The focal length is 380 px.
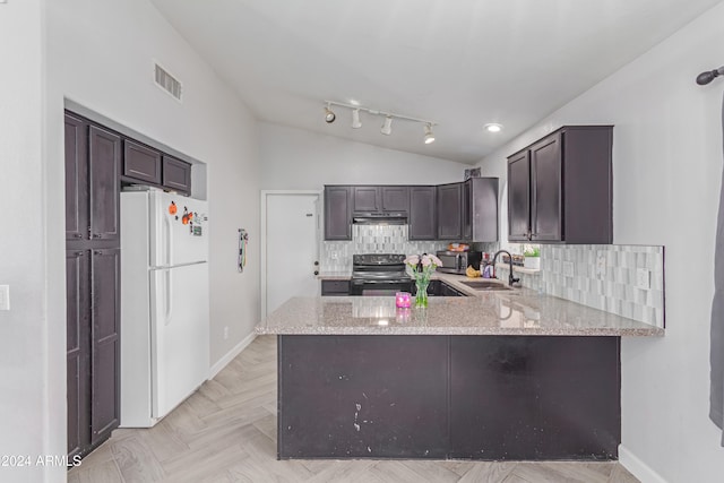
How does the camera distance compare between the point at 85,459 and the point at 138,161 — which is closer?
the point at 85,459

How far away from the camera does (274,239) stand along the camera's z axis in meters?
5.48

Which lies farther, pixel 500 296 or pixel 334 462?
pixel 500 296

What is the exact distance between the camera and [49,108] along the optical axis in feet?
5.90

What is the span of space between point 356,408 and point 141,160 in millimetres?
2325

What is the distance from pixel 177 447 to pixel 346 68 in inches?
117

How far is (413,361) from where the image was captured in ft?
7.63

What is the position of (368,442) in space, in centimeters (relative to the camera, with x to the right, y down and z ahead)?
(4, 123, 232)

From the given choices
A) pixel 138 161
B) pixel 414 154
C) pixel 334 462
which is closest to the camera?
pixel 334 462

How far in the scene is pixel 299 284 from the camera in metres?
5.48

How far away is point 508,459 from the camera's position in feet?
7.61

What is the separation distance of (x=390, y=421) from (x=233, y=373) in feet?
6.99

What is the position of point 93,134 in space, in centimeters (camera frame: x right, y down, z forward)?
(-162, -65, 230)

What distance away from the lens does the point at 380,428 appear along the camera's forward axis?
2.32m

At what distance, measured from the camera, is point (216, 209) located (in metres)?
3.85

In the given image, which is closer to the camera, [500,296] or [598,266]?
[598,266]

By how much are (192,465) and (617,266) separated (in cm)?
287

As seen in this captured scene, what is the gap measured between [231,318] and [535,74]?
12.2 feet

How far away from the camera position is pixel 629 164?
88.2 inches

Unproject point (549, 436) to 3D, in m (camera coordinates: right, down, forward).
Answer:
(1.14, 1.18, 2.31)

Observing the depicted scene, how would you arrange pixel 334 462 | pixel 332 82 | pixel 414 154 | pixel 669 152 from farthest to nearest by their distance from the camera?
pixel 414 154 → pixel 332 82 → pixel 334 462 → pixel 669 152

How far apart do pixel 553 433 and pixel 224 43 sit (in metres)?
3.67

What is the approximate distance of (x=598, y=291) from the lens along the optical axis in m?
2.52
